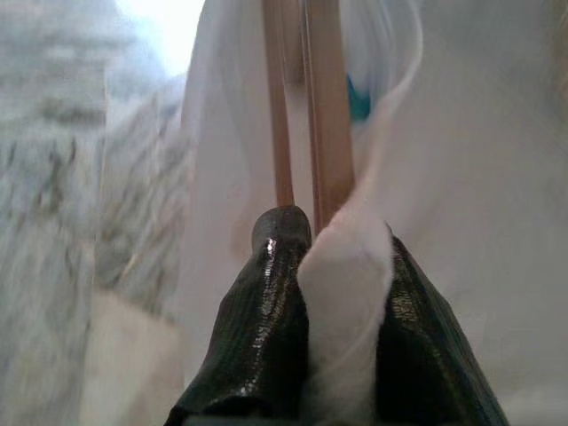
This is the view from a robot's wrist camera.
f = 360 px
i need the depth for the spot at (152, 270)
Use centimeters. Reply in plain English. Along the camera's viewing axis, the spot at (152, 270) is 78.7 centimeters out.
i need the depth for the spot at (282, 237)
Use centimeters. Reply in plain English. Along the camera's viewing axis, the spot at (282, 237) is 7.0 centimeters out.
i need the depth for the spot at (131, 192)
Use centimeters. Reply in plain English. Along the camera's viewing axis, the spot at (131, 192) is 88.7 centimeters out.
i need the depth for the spot at (142, 138)
Use centimeters. Reply in plain English. Along the camera's viewing axis, the spot at (142, 138) is 98.4 centimeters out.
i need the depth for the spot at (90, 362)
Use centimeters. Reply in plain English. Along the camera's viewing axis, the spot at (90, 362) is 67.2 centimeters out.
i need the depth for the spot at (130, 248)
Use centimeters. Reply in plain English. Along the camera's viewing axis, the spot at (130, 248) is 80.7 centimeters out.
Estimate how far from the lens the spot at (321, 135) is. Use centimeters. Reply in plain English. The range from the camera to the spot at (321, 135) is 8.5 centimeters.
Determine the distance from the spot at (152, 270) to the spot at (131, 192). Use centimeters. Reply in plain English. The actual distance between the spot at (152, 270) and the spot at (131, 192) is close to 22.1 centimeters.
